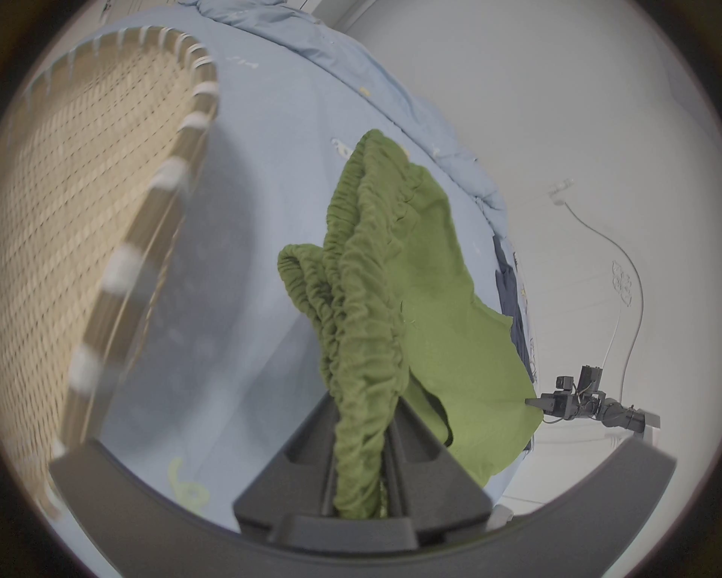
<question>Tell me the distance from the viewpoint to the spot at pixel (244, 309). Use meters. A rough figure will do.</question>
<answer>~0.11 m</answer>
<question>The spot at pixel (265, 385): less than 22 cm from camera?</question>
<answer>Yep</answer>
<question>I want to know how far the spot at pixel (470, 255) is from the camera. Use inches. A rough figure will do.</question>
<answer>~16 in</answer>
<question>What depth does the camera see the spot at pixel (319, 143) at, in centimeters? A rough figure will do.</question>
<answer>~19 cm</answer>
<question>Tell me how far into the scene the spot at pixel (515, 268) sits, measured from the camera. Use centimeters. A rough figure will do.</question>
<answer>~91 cm</answer>
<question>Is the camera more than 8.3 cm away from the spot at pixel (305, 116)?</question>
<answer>Yep</answer>
